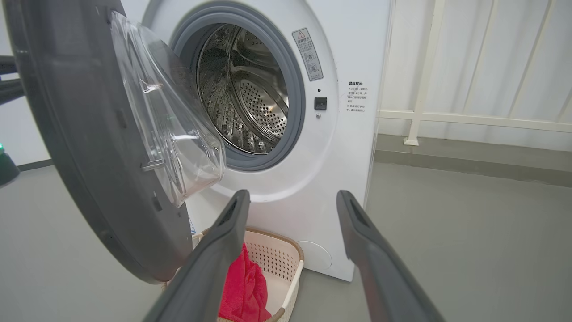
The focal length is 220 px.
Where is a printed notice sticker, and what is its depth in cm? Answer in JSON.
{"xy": [300, 35], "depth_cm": 34.5}
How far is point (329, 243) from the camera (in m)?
0.488
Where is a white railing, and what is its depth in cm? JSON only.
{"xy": [418, 115], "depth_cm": 100.8}
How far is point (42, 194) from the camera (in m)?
1.037
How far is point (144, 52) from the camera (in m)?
0.211
